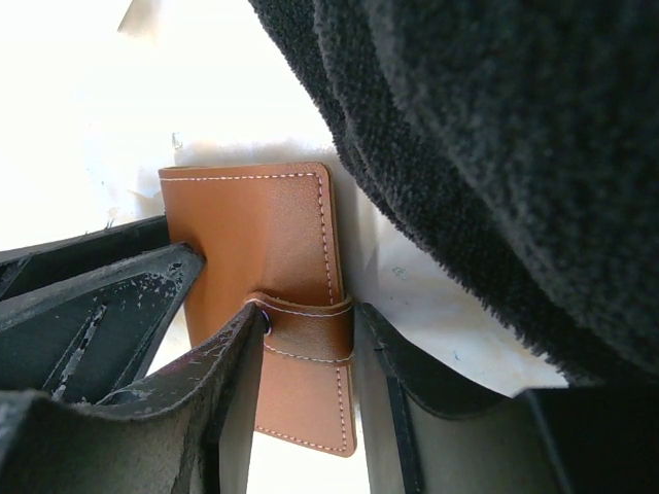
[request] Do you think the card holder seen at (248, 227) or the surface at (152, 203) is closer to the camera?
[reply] the card holder seen at (248, 227)
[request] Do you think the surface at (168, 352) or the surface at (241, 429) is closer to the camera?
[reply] the surface at (241, 429)
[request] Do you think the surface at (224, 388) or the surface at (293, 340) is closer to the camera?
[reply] the surface at (224, 388)
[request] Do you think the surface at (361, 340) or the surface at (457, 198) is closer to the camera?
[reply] the surface at (457, 198)
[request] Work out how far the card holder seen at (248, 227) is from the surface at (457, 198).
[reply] about 10.3 cm
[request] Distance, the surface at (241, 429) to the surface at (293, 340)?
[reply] about 5.9 cm
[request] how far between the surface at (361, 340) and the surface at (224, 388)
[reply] about 4.7 cm
